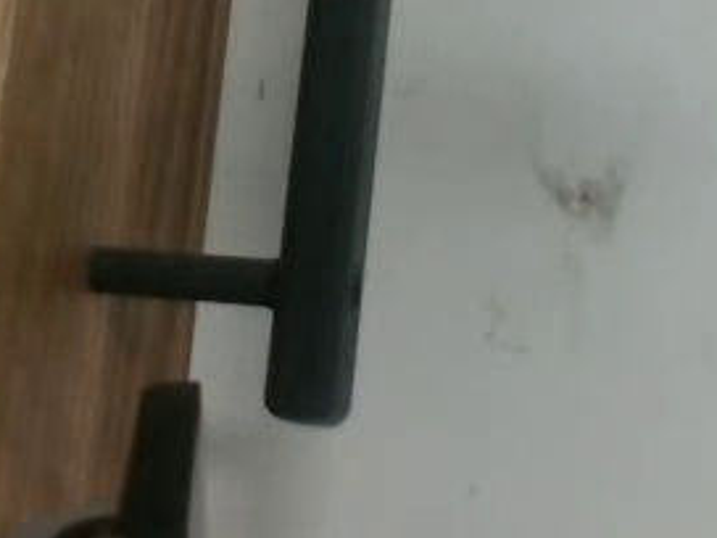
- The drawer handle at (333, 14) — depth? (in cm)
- 31.7 cm
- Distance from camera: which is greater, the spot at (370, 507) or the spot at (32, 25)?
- The spot at (370, 507)
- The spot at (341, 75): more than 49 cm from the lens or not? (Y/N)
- N
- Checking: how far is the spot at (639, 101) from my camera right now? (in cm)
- 37.9 cm
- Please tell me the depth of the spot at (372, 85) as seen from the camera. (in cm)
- 32.0 cm
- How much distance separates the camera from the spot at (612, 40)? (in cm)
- 38.3 cm
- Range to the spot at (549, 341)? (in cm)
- 37.6 cm
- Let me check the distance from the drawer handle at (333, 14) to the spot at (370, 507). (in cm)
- 12.4 cm
